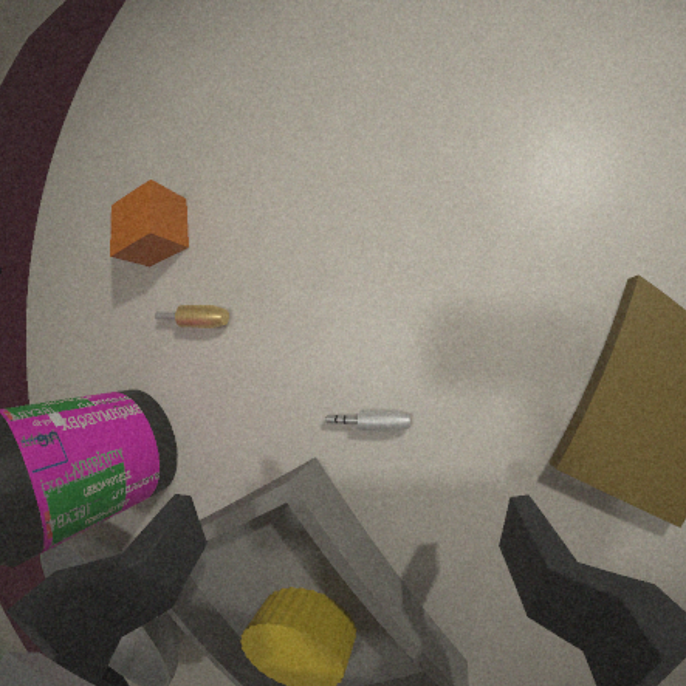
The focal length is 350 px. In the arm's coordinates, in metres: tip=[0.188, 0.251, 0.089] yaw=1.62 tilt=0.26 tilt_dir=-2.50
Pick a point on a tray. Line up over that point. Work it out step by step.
Tray: at (298, 564)
Where the gripper would land: (372, 476)
Gap right in the picture ≈ -0.037 m
Gap up in the picture ≈ -0.049 m
Picture right, in the arm's axes = (cos(yaw), sin(yaw)) = (cos(1.62), sin(1.62)) = (-0.049, 0.999)
Picture up, in the arm's axes = (-sin(yaw), cos(yaw)) = (-0.999, -0.049)
Move = gap right × picture right + gap up × picture up = -0.037 × (-0.049, 0.999) + (-0.049) × (-0.999, -0.049) = (0.051, -0.035) m
Goal = tip + move = (0.188, 0.251) + (0.051, -0.035) = (0.239, 0.216) m
Length of the move = √(0.051² + (-0.035)²) = 0.062 m
Lined up to begin with (within 0.02 m)? 0.062 ≥ 0.02, so no
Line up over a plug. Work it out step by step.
Plug: at (373, 420)
Where the gripper would land: (372, 476)
Gap right in the picture ≈ 0.002 m
Gap up in the picture ≈ 0.027 m
Picture right, in the arm's axes = (cos(yaw), sin(yaw)) = (cos(1.62), sin(1.62)) = (-0.049, 0.999)
Picture up, in the arm's axes = (-sin(yaw), cos(yaw)) = (-0.999, -0.049)
Move = gap right × picture right + gap up × picture up = 0.002 × (-0.049, 0.999) + 0.027 × (-0.999, -0.049) = (-0.027, 0.001) m
Goal = tip + move = (0.188, 0.251) + (-0.027, 0.001) = (0.161, 0.252) m
Length of the move = √((-0.027)² + 0.001²) = 0.027 m
Lined up to begin with (within 0.02 m)? 0.027 ≥ 0.02, so no
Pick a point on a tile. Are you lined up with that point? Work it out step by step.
Tile: at (654, 408)
Where the gripper would land: (372, 476)
Gap right in the picture ≈ 0.122 m
Gap up in the picture ≈ 0.029 m
Picture right, in the arm's axes = (cos(yaw), sin(yaw)) = (cos(1.62), sin(1.62)) = (-0.049, 0.999)
Picture up, in the arm's axes = (-sin(yaw), cos(yaw)) = (-0.999, -0.049)
Move = gap right × picture right + gap up × picture up = 0.122 × (-0.049, 0.999) + 0.029 × (-0.999, -0.049) = (-0.035, 0.120) m
Goal = tip + move = (0.188, 0.251) + (-0.035, 0.120) = (0.153, 0.371) m
Length of the move = √((-0.035)² + 0.120²) = 0.125 m
Lined up (within 0.02 m)? 0.125 ≥ 0.02, so no
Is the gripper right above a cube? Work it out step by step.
Cube: at (149, 225)
Where the gripper would land: (372, 476)
Gap right in the picture ≈ -0.094 m
Gap up in the picture ≈ 0.112 m
Picture right, in the arm's axes = (cos(yaw), sin(yaw)) = (cos(1.62), sin(1.62)) = (-0.049, 0.999)
Picture up, in the arm's axes = (-sin(yaw), cos(yaw)) = (-0.999, -0.049)
Move = gap right × picture right + gap up × picture up = -0.094 × (-0.049, 0.999) + 0.112 × (-0.999, -0.049) = (-0.107, -0.099) m
Goal = tip + move = (0.188, 0.251) + (-0.107, -0.099) = (0.081, 0.152) m
Length of the move = √((-0.107)² + (-0.099)²) = 0.146 m
Lined up (within 0.02 m)? 0.146 ≥ 0.02, so no
